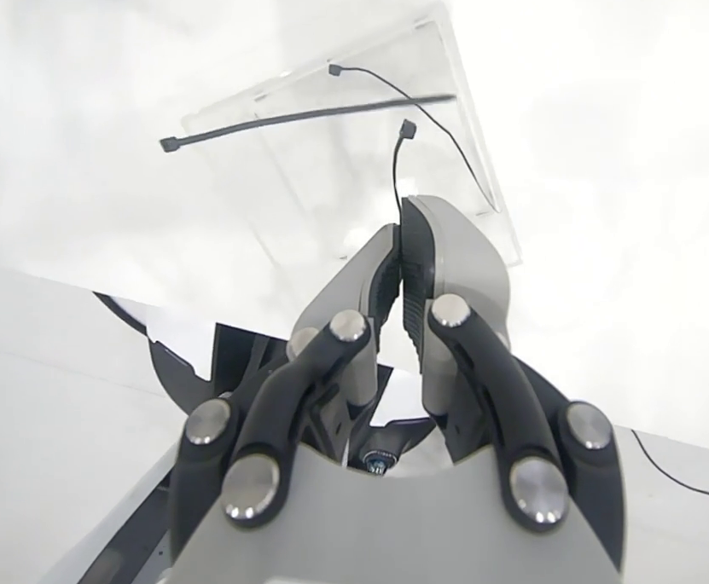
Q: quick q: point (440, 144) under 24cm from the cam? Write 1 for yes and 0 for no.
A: 1
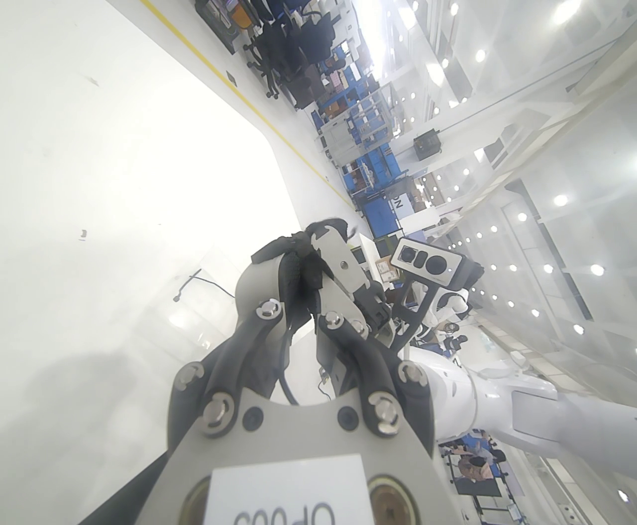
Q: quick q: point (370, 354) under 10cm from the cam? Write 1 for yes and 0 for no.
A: 1
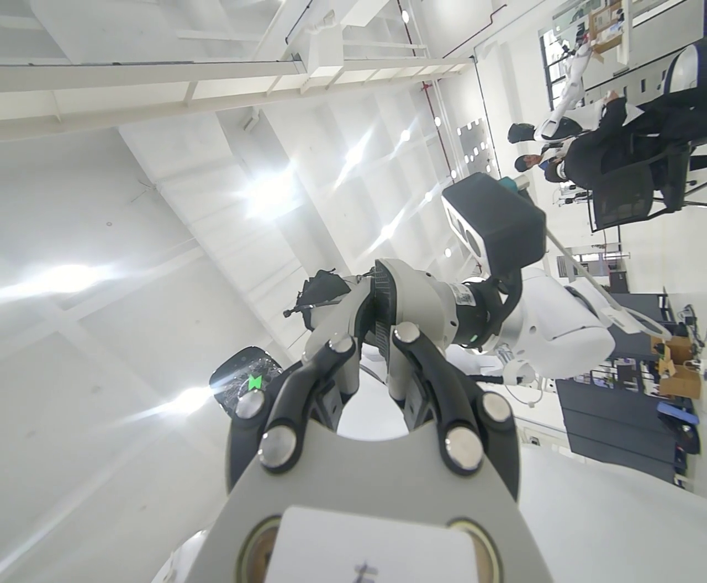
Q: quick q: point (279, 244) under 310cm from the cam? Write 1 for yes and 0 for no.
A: 0
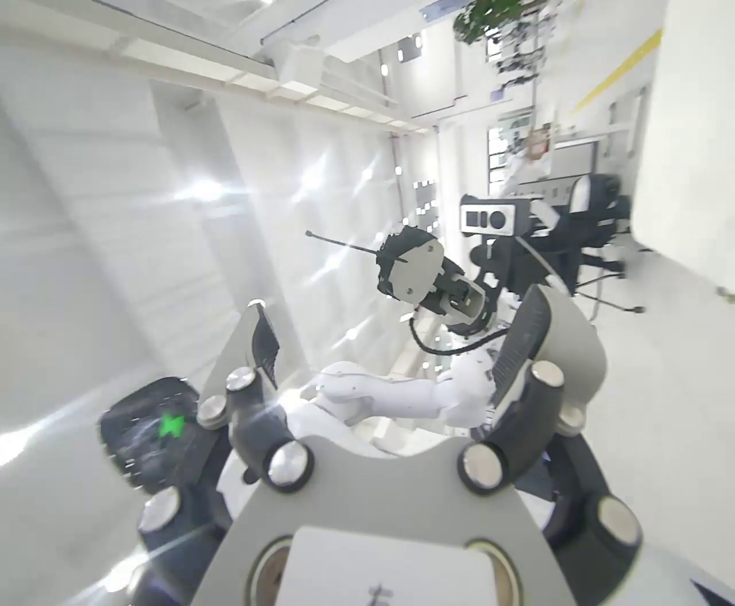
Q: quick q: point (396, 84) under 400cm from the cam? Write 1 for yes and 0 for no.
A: 0
